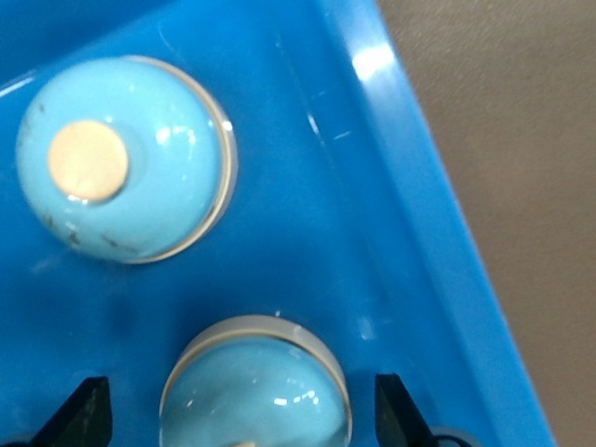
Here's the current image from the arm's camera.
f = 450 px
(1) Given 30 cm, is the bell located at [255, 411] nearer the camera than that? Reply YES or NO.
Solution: YES
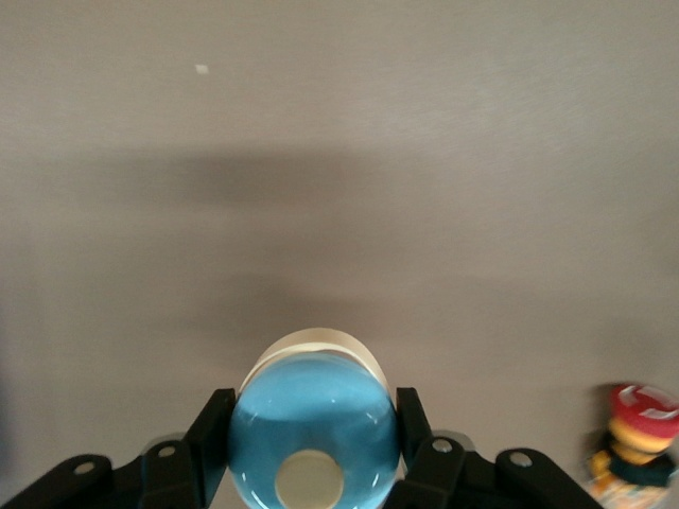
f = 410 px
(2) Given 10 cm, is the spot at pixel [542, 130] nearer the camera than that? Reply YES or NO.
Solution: NO
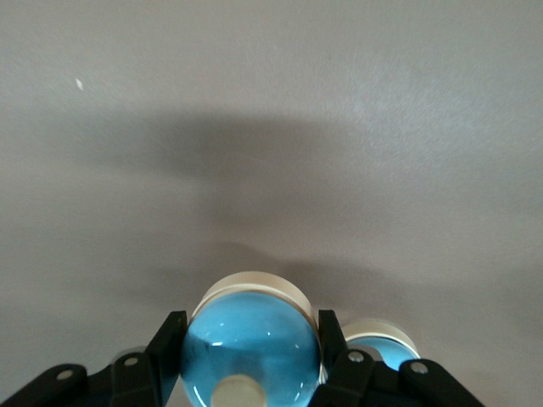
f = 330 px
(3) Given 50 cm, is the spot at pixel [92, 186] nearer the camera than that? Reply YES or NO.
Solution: YES
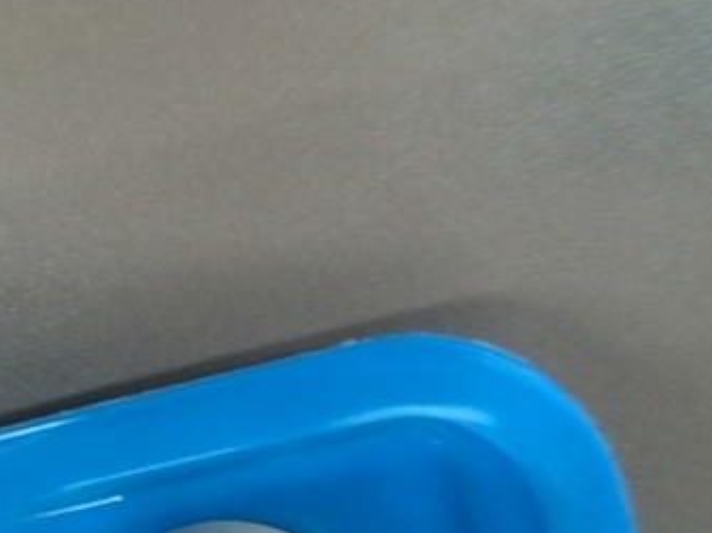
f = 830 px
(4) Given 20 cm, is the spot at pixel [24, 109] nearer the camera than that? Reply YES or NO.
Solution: YES
